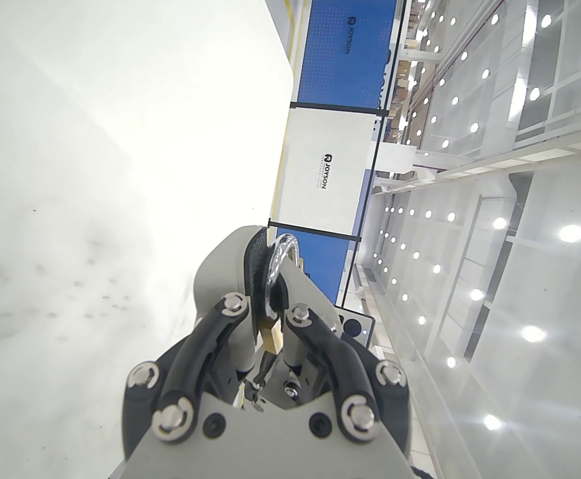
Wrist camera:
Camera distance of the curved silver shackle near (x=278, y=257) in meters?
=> 0.12
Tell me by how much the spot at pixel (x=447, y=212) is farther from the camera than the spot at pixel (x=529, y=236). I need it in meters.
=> 1.76
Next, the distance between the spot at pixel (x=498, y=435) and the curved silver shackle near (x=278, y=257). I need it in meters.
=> 5.80
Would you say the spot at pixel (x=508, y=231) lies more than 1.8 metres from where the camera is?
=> Yep.
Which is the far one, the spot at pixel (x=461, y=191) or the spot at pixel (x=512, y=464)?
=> spot at pixel (x=461, y=191)
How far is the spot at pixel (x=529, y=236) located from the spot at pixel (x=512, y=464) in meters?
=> 3.49
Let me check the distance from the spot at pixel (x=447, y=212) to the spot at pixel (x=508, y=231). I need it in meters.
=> 1.50
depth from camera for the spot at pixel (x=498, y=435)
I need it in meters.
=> 3.71
